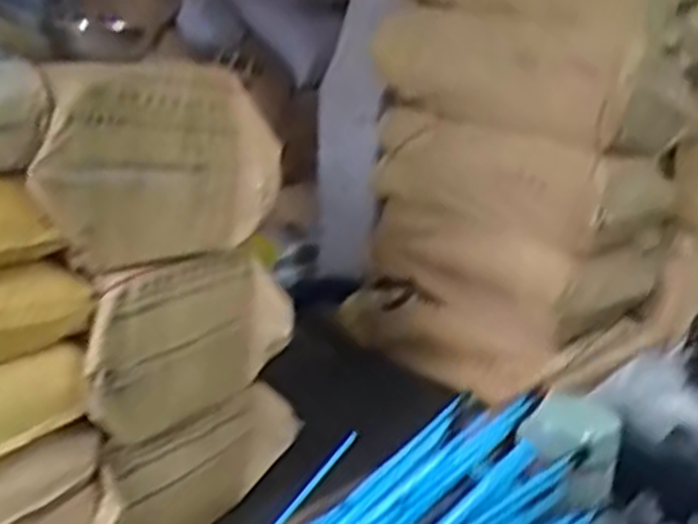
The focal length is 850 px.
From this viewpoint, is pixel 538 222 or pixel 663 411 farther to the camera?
pixel 538 222

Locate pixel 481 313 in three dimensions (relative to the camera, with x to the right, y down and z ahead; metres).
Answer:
(0.345, 0.135, 2.194)

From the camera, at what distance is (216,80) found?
1.425m

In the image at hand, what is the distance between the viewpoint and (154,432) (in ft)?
5.138

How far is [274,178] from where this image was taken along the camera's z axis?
59.28 inches

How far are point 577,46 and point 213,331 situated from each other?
46.69 inches

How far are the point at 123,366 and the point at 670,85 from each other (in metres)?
1.375

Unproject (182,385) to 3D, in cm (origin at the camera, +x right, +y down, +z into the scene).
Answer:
(-30.7, 22.9, 158.5)

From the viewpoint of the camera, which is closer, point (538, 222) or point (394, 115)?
point (538, 222)

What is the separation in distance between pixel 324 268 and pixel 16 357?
1.419 m

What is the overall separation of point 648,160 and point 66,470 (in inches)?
56.88

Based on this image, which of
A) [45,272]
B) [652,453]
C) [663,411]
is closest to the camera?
[652,453]

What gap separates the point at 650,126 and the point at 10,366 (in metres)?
1.450

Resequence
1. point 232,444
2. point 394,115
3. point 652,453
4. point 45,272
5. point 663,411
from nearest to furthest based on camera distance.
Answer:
point 652,453
point 663,411
point 45,272
point 232,444
point 394,115

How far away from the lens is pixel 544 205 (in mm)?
2023

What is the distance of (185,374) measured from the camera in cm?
158.2

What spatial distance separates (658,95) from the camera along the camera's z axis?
1.923 metres

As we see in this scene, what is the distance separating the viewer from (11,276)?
52.55 inches

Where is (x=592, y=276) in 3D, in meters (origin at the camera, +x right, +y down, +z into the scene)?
(0.590, 0.034, 2.033)

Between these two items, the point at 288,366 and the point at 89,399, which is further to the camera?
the point at 288,366

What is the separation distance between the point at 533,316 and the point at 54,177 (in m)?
1.229

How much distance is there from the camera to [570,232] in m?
1.987

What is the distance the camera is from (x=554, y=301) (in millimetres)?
2044
